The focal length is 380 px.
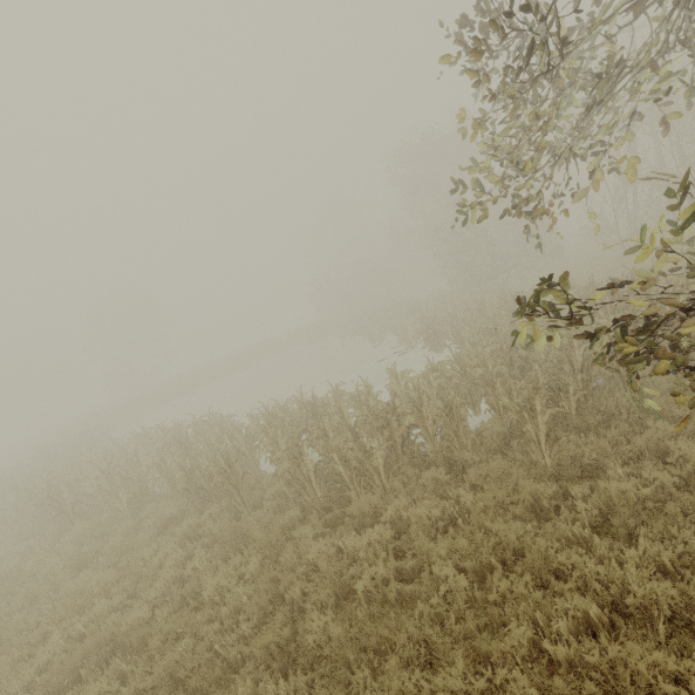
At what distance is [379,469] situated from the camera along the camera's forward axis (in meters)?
7.62

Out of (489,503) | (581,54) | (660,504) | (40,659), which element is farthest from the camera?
(40,659)

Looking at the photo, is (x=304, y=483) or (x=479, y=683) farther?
(x=304, y=483)

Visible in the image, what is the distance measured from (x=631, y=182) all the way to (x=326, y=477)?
25.9 ft

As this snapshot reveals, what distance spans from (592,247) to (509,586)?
29.2 m

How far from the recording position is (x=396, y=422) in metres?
8.42

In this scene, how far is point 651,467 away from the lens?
5427 millimetres

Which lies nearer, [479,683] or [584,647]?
[479,683]

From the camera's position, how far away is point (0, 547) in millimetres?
12199

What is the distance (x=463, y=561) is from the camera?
5.28m

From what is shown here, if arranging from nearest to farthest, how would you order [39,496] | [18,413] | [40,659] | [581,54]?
[581,54], [40,659], [39,496], [18,413]

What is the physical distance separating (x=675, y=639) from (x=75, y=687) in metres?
8.16

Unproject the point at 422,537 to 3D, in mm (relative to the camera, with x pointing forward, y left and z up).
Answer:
(5721, -1144, -2884)

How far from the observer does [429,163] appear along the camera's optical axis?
29.6 meters

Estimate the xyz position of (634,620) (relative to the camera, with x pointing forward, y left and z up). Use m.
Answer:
(4.16, -3.18, -3.02)

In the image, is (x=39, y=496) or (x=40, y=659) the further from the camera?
(x=39, y=496)

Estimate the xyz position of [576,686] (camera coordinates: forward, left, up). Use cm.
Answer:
(378, -229, -339)

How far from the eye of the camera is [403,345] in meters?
21.4

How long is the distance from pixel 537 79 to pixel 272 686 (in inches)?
282

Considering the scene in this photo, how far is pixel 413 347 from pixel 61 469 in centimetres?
1670

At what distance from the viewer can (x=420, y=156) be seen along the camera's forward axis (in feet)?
94.5

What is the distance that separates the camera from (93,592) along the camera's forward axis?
799 cm
